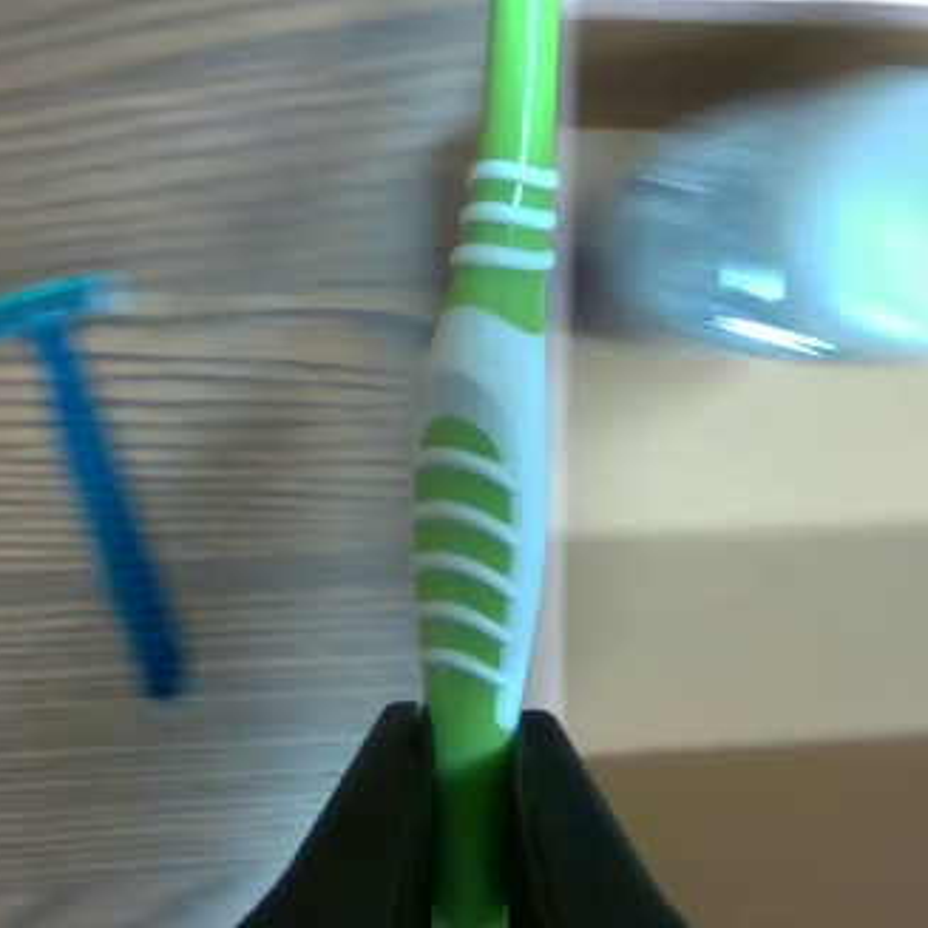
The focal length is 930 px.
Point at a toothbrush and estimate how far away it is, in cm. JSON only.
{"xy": [481, 464], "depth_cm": 8.7}
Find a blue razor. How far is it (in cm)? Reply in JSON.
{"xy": [38, 313], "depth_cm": 24.3}
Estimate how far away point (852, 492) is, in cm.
27.3
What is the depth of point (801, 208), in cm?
14.1
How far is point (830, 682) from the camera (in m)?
0.278
